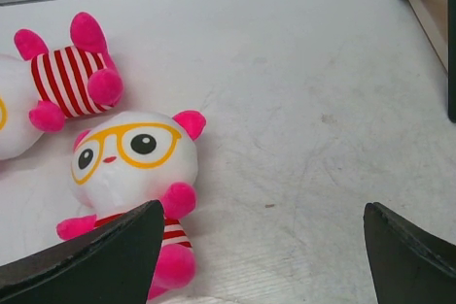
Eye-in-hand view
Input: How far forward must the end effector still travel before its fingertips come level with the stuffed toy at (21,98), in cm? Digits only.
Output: 20.9
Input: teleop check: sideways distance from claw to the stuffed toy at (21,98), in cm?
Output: left by 25.7
